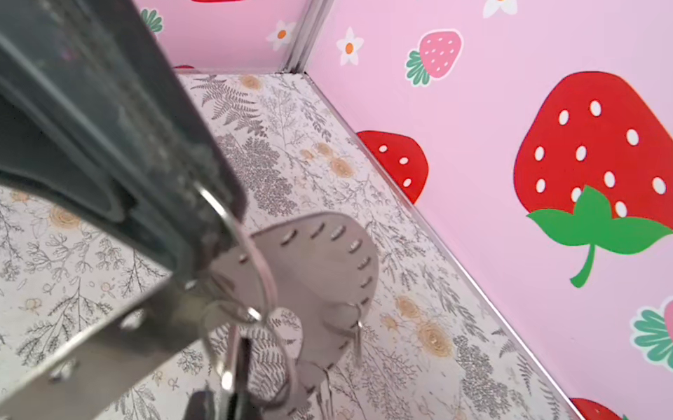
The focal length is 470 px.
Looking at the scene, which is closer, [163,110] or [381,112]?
[163,110]

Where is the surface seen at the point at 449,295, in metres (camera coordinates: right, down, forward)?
(0.131, 0.096, 0.660)

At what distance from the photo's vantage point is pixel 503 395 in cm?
59.4

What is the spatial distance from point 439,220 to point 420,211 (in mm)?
36

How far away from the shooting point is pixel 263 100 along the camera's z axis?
770 millimetres

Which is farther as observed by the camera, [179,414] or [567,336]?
[567,336]

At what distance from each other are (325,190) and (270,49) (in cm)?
33.8

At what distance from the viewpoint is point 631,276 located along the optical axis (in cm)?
59.7

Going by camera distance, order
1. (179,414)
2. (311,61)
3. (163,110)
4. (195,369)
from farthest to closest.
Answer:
(311,61)
(195,369)
(179,414)
(163,110)

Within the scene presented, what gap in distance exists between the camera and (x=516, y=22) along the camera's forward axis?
0.634 m

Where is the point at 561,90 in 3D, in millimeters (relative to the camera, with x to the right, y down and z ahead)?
(251, -134, 613)

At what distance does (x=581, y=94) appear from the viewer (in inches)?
23.59

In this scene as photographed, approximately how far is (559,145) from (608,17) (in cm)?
13.9

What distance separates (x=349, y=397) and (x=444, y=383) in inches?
4.73

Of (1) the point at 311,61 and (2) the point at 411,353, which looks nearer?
(2) the point at 411,353

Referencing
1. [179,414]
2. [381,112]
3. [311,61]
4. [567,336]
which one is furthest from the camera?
[311,61]

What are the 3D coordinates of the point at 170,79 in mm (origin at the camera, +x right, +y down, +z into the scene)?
(-22, -16, 58)

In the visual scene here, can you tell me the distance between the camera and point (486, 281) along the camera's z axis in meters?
0.716

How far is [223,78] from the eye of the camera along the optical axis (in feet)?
2.502

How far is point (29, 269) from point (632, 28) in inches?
25.71

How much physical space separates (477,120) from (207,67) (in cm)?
45.7

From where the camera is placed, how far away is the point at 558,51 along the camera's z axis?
606 mm

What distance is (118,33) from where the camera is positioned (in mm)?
54
